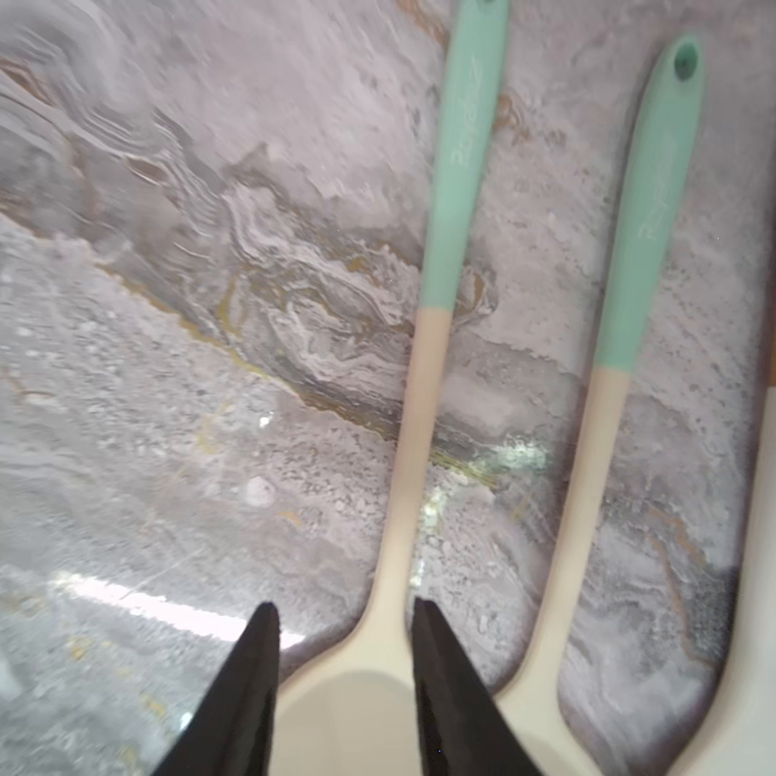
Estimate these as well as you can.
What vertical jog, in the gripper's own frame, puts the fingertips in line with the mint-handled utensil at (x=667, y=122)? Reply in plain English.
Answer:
In the gripper frame, the vertical correction needed to align with the mint-handled utensil at (x=667, y=122) is 95 mm up.
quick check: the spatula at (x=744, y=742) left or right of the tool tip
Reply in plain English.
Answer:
The spatula at (x=744, y=742) lies to the gripper's right.
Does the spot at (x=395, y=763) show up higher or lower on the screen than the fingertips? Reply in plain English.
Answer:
The spot at (x=395, y=763) is lower in the image.
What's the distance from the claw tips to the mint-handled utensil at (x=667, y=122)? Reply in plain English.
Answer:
From the end effector fingertips to the mint-handled utensil at (x=667, y=122) it is 180 mm.
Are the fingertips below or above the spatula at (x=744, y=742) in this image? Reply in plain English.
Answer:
In the image, the fingertips are above the spatula at (x=744, y=742).
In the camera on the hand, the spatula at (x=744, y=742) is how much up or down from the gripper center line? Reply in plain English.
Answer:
For the arm to point straight at the spatula at (x=744, y=742), its up/down shift in the gripper's own frame is 84 mm down.
